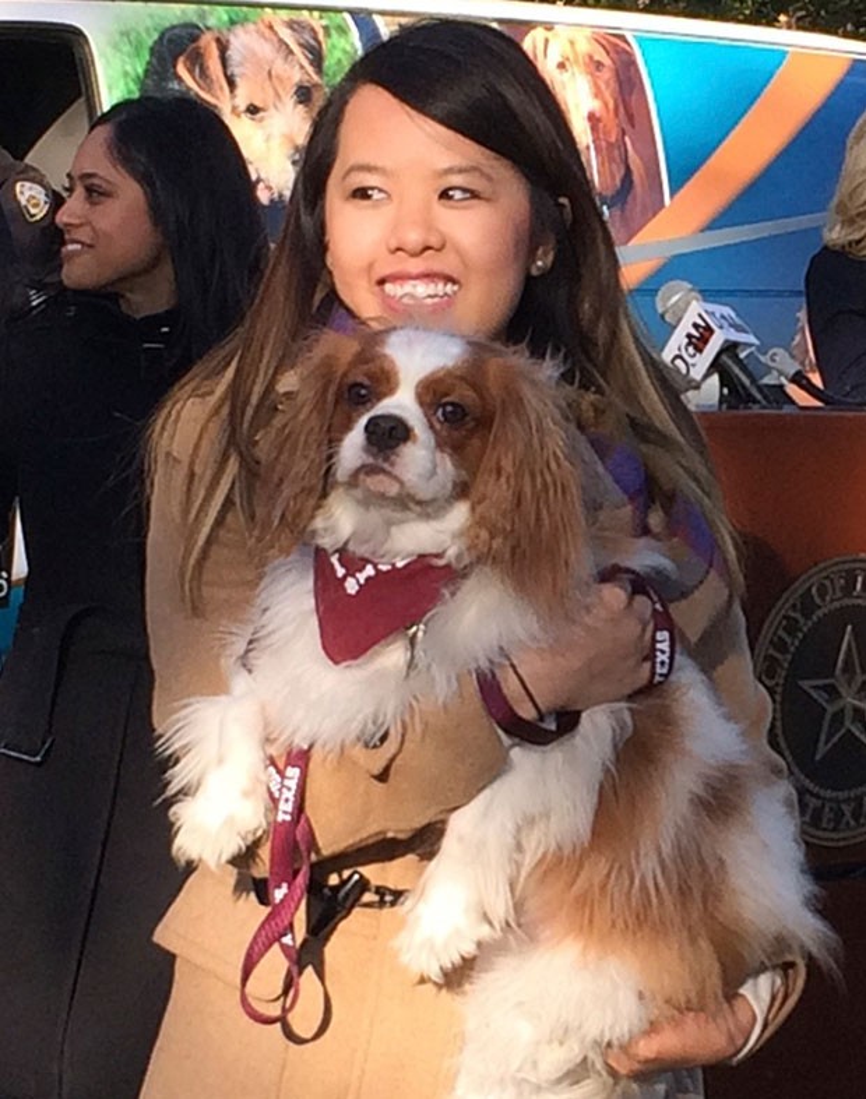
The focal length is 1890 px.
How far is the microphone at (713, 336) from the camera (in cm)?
442.2
